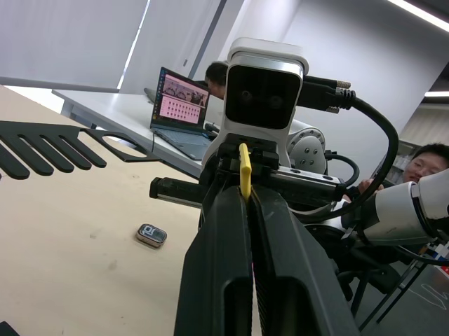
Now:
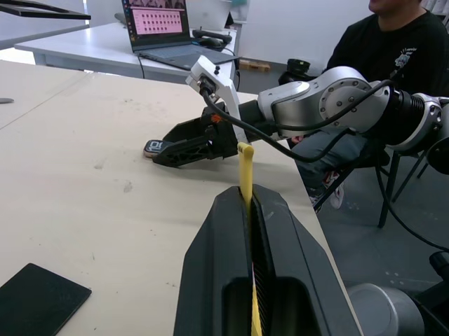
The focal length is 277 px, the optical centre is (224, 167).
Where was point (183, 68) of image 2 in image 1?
[189, 157]
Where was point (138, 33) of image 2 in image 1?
[160, 114]
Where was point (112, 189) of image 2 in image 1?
[99, 263]
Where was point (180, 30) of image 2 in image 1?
[196, 122]
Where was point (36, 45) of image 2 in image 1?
[70, 96]
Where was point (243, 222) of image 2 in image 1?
on the gripper
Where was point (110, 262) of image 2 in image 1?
out of view
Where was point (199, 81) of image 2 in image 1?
moved
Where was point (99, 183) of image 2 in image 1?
[89, 253]
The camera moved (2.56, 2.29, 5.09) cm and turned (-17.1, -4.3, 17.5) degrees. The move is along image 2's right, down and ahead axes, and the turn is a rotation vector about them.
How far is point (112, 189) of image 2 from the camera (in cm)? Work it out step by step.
In image 1: (99, 263)
Lens distortion: small
Without the rotation = (99, 263) rotated by (17.1, 4.3, -17.5) degrees = (150, 203)
Parallax in x = 150 - 112 = 38 px
Pixels from centre = 150 - 224 = -74 px
Depth = (focal length * move right - pixels from centre * move ahead) / parallax = (277 * 2.56 - (-74) * 5.09) / 38 = (709.12 - (-376.66)) / 38 = 1085.78 / 38 = 28.6 cm
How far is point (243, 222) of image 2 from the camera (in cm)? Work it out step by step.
In image 1: it moves with the camera, so can't triangulate
Depth ≈ 7.2 cm
